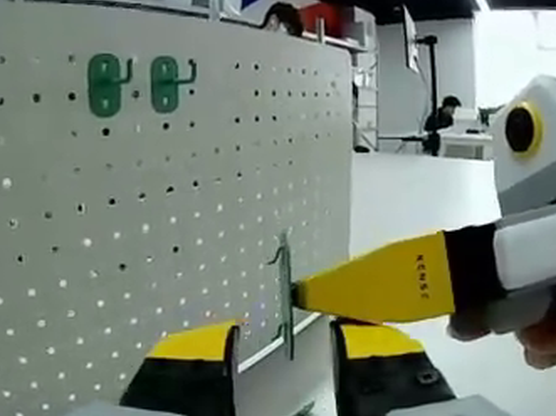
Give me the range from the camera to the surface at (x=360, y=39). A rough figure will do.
4.17 m
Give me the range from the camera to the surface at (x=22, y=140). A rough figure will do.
0.18 m
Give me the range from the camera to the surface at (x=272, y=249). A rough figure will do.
0.39 m
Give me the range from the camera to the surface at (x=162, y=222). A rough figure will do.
0.28 m
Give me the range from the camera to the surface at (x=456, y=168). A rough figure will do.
1.52 m
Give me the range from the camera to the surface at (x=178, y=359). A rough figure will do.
0.09 m
